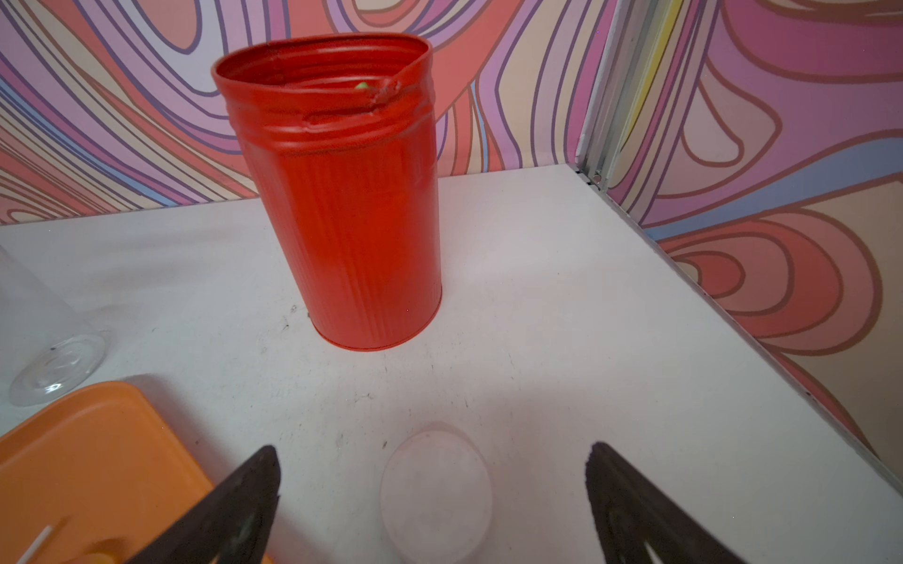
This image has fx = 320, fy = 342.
remaining stroke from the jaw tips to the red can at pixel (330, 98):
7 cm
the red can at pixel (330, 98) sideways distance from gripper:
4 cm left
EE vertical move in image to aim at the red can at pixel (330, 98):
up
